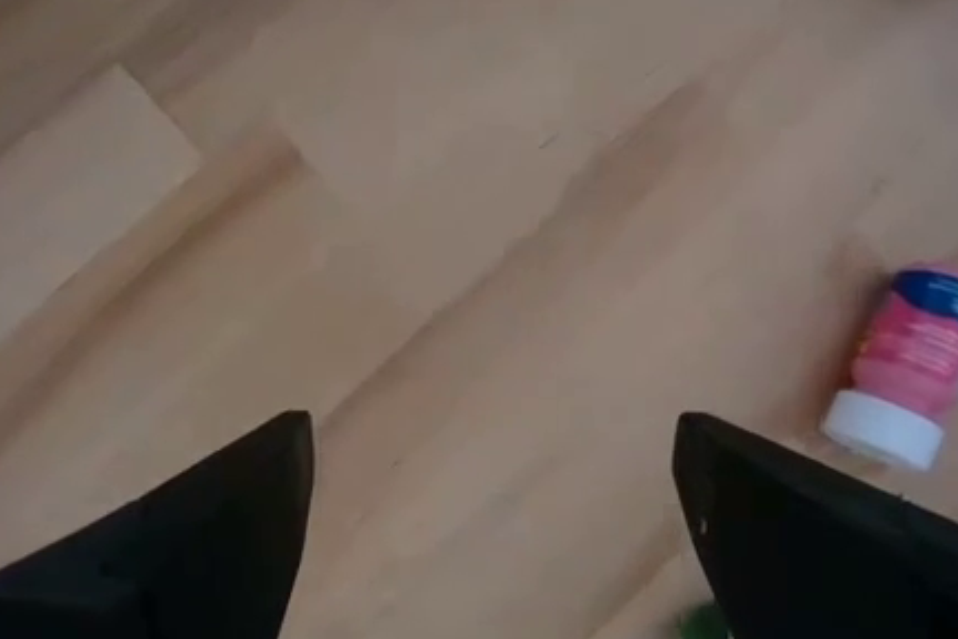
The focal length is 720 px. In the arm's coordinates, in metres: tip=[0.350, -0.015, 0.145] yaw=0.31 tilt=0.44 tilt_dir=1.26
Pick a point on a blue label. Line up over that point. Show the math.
Blue label: pixel (948, 296)
Going straight down, the gripper lands at: (354, 380)
Offset right in the picture ≈ 0.219 m
Offset up in the picture ≈ 0.029 m
Picture right, in the arm's axes = (cos(yaw), sin(yaw)) = (cos(0.31), sin(0.31)) = (0.952, 0.305)
Picture up, in the arm's axes = (-sin(yaw), cos(yaw)) = (-0.305, 0.952)
Move = offset right · picture right + offset up · picture up = 0.219 · (0.952, 0.305) + 0.029 · (-0.305, 0.952) = (0.200, 0.094) m
New position = tip + move = (0.350, -0.015) + (0.200, 0.094) = (0.550, 0.079) m
Distance to move = √(0.200² + 0.094²) = 0.221 m
Lined up before moving (within 0.02 m)? 0.221 ≥ 0.02, so no
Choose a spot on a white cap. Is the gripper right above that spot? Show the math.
White cap: pixel (868, 424)
Going straight down, the gripper lands at: (354, 380)
Offset right in the picture ≈ 0.191 m
Offset up in the picture ≈ -0.019 m
Picture right, in the arm's axes = (cos(yaw), sin(yaw)) = (cos(0.31), sin(0.31)) = (0.952, 0.305)
Picture up, in the arm's axes = (-sin(yaw), cos(yaw)) = (-0.305, 0.952)
Move = offset right · picture right + offset up · picture up = 0.191 · (0.952, 0.305) + (-0.019) · (-0.305, 0.952) = (0.188, 0.040) m
New position = tip + move = (0.350, -0.015) + (0.188, 0.040) = (0.538, 0.025) m
Distance to move = √(0.188² + 0.040²) = 0.192 m
Lined up (within 0.02 m)? 0.192 ≥ 0.02, so no
